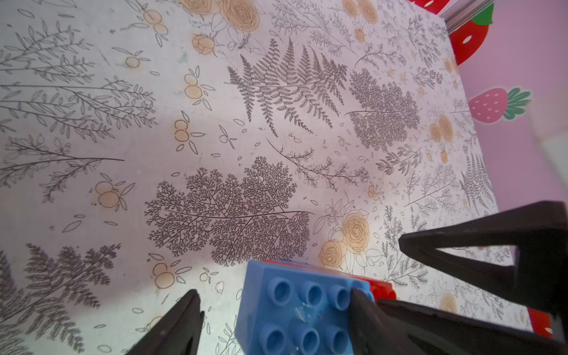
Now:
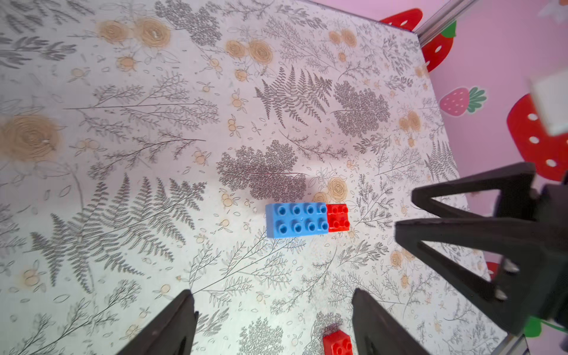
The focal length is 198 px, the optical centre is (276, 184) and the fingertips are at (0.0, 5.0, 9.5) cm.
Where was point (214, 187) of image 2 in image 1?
[137, 252]
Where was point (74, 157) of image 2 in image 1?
out of view
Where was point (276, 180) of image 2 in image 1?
[261, 226]
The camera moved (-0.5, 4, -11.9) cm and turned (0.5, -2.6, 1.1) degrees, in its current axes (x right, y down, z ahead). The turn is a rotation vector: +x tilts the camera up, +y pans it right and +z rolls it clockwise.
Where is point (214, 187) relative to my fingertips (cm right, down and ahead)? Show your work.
Match in image 1: (137, 252)
Lens distortion: small
Without the rotation = (137, 252) rotated by (-0.5, 2.6, -1.1) degrees = (151, 254)
Disparity in y = 254 - 187 = 67 px
Pixels from centre = 254 - 184 = 70 px
Depth = (focal length * move down - pixels from centre * move ahead) / disparity = (198 * 4 - 70 * (-11.9)) / 67 = (792 - (-833)) / 67 = 1625 / 67 = 24.3 cm
Right of the camera = (x - centre x) * depth / focal length = (214 - 276) * 24.3 / 198 = -7.6 cm
Down from the camera = (y - centre y) * depth / focal length = (187 - 184) * 24.3 / 198 = 0.4 cm
From the fingertips = (right, down, depth) - fingertips = (-7.6, 0.4, 24.3) - (0.0, 5.0, 9.5) = (-7.6, -4.6, 14.8) cm
Is that point where the fingertips would close? no
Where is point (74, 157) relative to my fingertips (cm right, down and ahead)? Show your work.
Match in image 1: out of view, so can't triangulate
Depth by eye: about 20.1 cm
Right of the camera = (x - centre x) * depth / focal length = (74 - 276) * 20.1 / 198 = -20.5 cm
Down from the camera = (y - centre y) * depth / focal length = (157 - 184) * 20.1 / 198 = -2.7 cm
From the fingertips = (right, down, depth) - fingertips = (-20.5, -2.7, 20.1) - (0.0, 5.0, 9.5) = (-20.5, -7.7, 10.6) cm
Is that point where the fingertips would close? no
